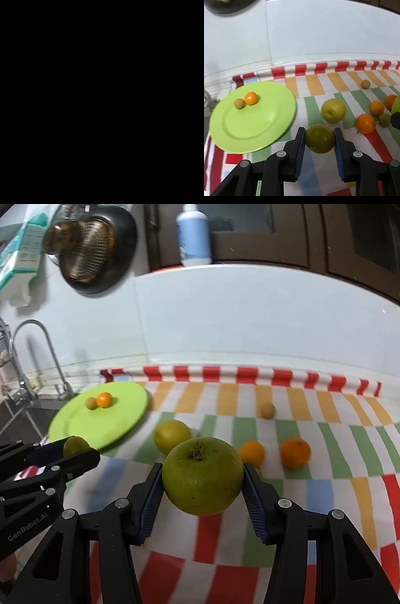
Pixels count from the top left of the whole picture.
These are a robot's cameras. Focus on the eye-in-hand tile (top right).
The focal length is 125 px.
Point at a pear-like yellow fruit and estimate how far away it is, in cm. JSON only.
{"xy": [333, 110], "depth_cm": 23.0}
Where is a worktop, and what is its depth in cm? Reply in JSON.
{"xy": [391, 154], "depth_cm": 19.3}
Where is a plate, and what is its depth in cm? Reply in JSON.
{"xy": [240, 134], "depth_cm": 21.4}
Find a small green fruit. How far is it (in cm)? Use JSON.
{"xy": [320, 138], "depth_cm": 10.2}
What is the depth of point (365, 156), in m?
0.07
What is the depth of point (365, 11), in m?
0.32
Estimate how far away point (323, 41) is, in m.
0.37
